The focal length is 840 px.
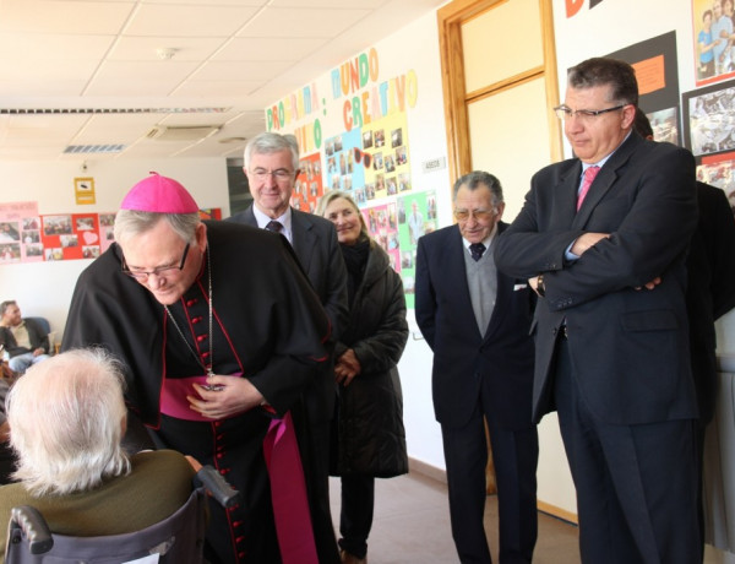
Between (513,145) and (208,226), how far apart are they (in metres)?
2.73

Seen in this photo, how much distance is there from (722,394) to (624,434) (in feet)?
2.52

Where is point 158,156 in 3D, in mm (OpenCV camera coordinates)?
(-2912, -1751, 11648)

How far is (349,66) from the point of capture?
645 centimetres

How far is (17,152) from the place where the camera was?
410 inches

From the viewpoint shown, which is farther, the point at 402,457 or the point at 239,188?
the point at 239,188

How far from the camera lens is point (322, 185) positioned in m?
7.18

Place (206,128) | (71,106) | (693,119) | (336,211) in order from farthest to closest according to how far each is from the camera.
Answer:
1. (206,128)
2. (71,106)
3. (336,211)
4. (693,119)

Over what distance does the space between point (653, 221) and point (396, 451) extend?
181 centimetres

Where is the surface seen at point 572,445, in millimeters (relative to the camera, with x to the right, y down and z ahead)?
(609, 485, 2479)

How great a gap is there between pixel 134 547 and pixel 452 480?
2119 millimetres

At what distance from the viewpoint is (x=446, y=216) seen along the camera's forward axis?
5227mm

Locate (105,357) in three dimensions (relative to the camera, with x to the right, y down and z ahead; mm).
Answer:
(-626, 180, 2000)

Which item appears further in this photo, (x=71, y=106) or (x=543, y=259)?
(x=71, y=106)

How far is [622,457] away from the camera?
7.53 feet

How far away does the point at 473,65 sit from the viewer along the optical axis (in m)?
4.96

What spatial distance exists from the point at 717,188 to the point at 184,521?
2.09m

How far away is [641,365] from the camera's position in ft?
7.34

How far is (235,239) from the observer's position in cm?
224

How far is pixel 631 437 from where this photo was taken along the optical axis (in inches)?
89.4

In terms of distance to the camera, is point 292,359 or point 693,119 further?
point 693,119

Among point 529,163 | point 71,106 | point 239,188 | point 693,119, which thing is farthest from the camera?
point 239,188

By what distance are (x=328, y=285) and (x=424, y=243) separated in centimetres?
54
